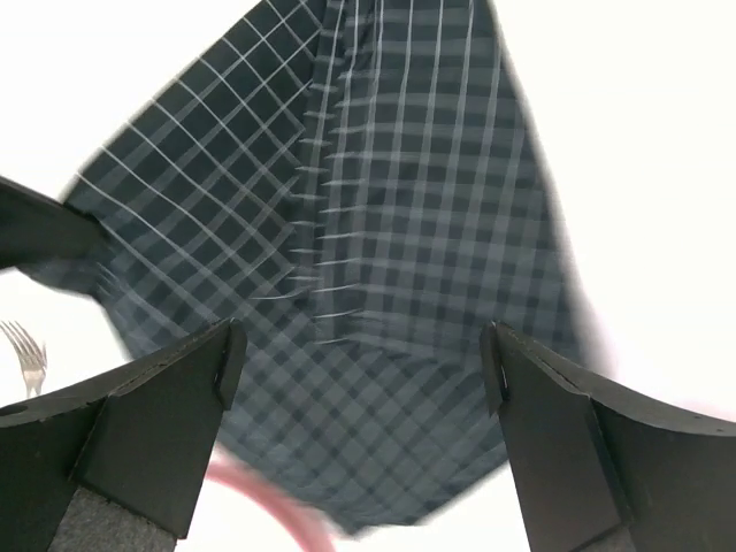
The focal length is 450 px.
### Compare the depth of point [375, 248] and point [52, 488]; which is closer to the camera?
point [52, 488]

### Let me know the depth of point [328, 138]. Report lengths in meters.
0.269 m

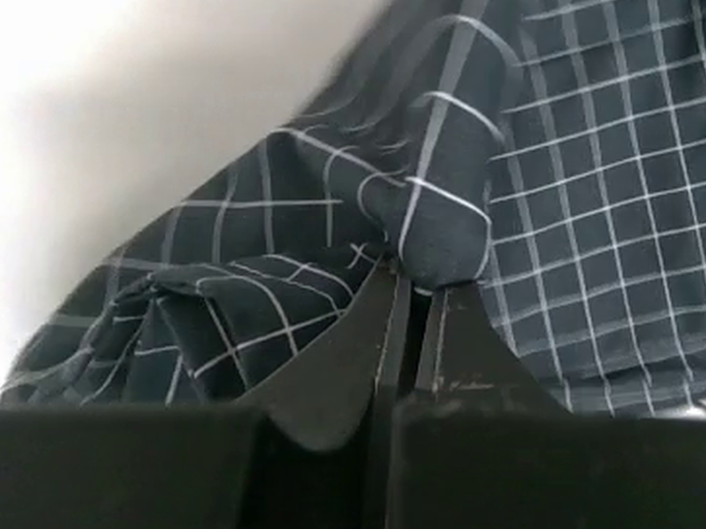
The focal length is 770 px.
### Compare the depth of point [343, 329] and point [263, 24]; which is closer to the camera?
point [343, 329]

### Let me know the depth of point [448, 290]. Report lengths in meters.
0.126 m

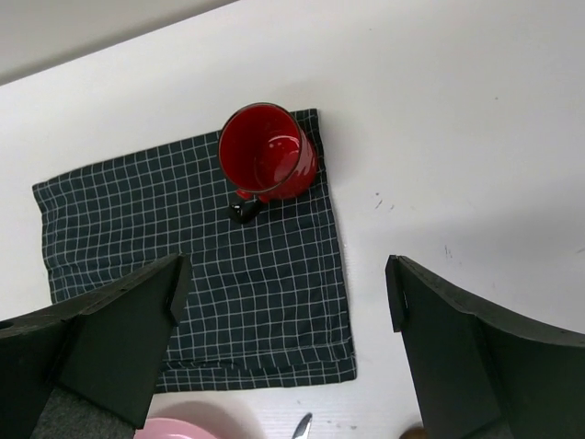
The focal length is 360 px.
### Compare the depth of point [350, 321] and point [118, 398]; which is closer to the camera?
point [118, 398]

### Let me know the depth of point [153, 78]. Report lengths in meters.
0.486 m

